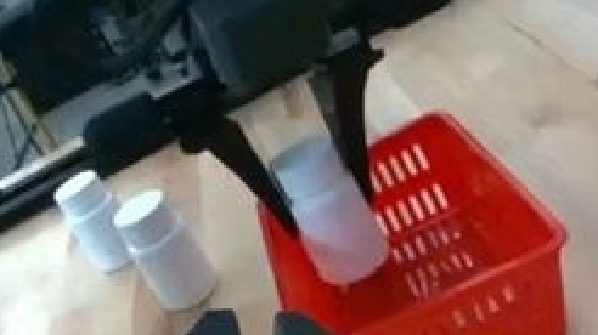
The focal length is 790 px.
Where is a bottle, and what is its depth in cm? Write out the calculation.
Position in the image: (324, 214)
Endpoints: (297, 144), (363, 277)
Size in the image = √((363 − 297)² + (277 − 144)²) = 148 px
Actual size ≈ 7.8 cm
Depth = focal length × actual size ÷ size in the image = 790 × 7.8 ÷ 148 = 41.6 cm
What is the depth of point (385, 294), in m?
0.414
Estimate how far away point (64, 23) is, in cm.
117.8
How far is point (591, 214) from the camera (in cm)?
39.2
